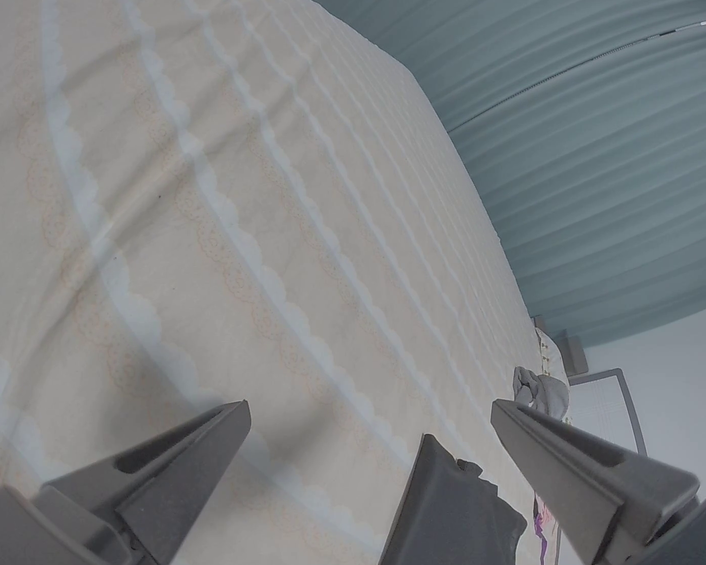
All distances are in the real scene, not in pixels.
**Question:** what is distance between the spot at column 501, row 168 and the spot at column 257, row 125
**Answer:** 146.0 centimeters

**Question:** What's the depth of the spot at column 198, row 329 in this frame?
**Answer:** 12.6 centimeters

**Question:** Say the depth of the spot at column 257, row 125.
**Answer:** 19.5 centimeters

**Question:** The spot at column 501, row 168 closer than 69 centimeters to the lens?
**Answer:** no

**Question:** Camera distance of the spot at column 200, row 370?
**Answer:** 12.0 centimeters

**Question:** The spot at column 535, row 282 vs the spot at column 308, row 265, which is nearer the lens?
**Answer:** the spot at column 308, row 265

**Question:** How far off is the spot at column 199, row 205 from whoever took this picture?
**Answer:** 14.4 centimeters

